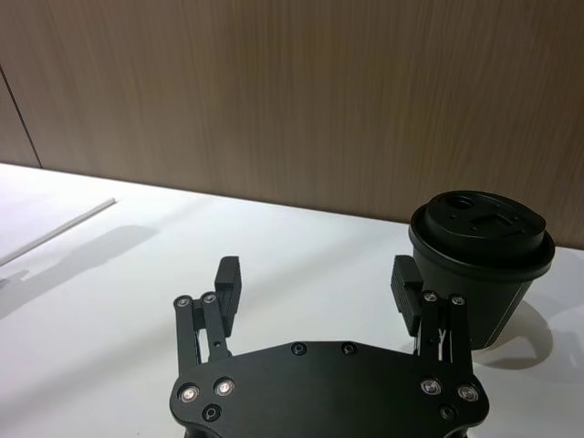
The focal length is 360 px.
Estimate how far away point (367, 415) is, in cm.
10.2
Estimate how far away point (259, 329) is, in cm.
30.2
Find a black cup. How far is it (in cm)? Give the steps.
Pixel: (481, 245)
Edges: (436, 196), (520, 299)
Size in the image = sqrt((520 - 436)^2 + (299 - 196)^2) = 133 px
Physical size ≈ 8.5 cm
Distance = focal length * physical size / size in the image = 360 * 8.5 / 133 = 23.0 cm
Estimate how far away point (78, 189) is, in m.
0.516
